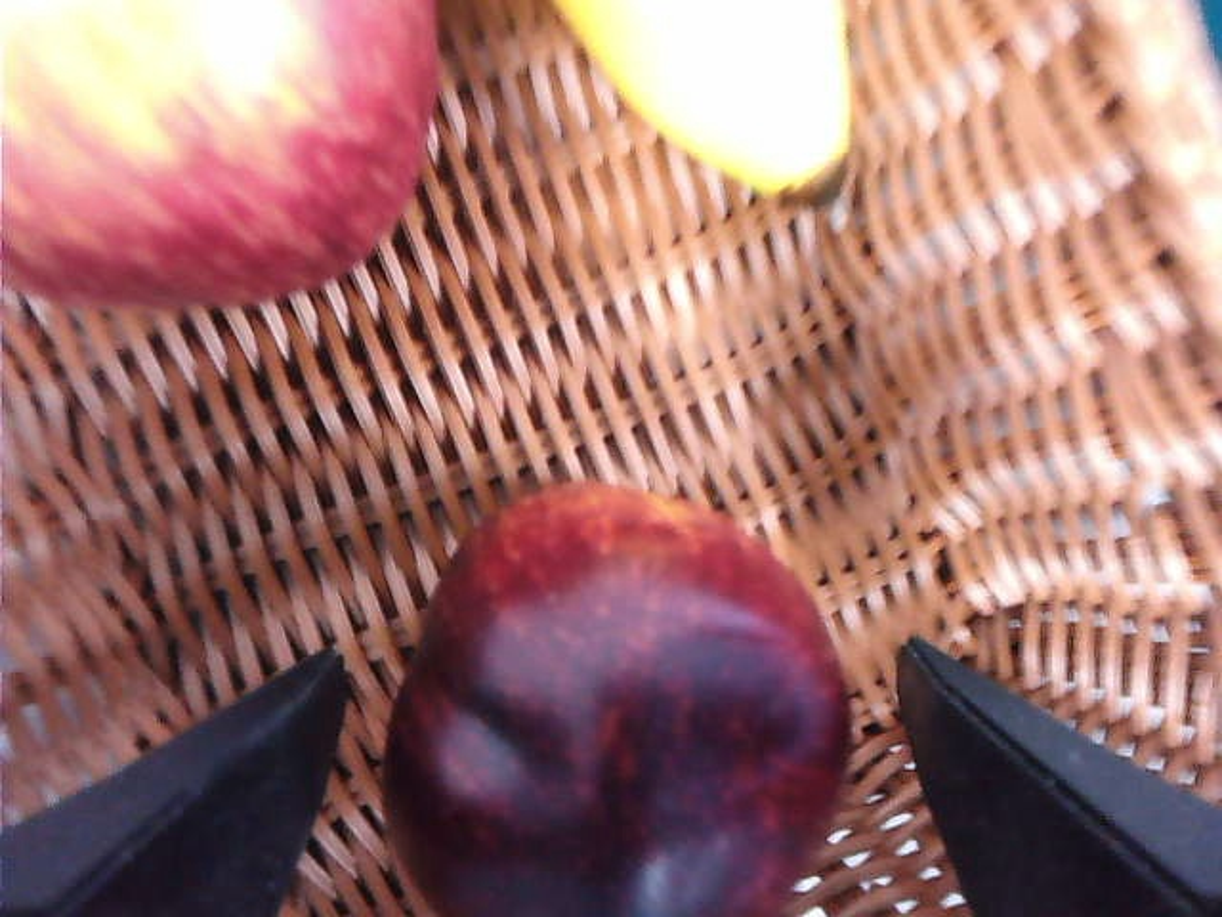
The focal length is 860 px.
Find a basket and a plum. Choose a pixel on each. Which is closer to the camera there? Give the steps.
Basket: pixel (669, 344), depth ≈ 15.4 cm
Plum: pixel (621, 709), depth ≈ 9.2 cm
Compare the depths: 9.2 < 15.4
Answer: plum
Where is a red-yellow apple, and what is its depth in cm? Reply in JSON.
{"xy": [193, 134], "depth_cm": 8.6}
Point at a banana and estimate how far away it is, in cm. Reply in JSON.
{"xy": [736, 79], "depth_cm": 12.2}
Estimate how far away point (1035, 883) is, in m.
0.09
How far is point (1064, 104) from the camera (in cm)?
11.6
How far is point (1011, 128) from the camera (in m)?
0.12
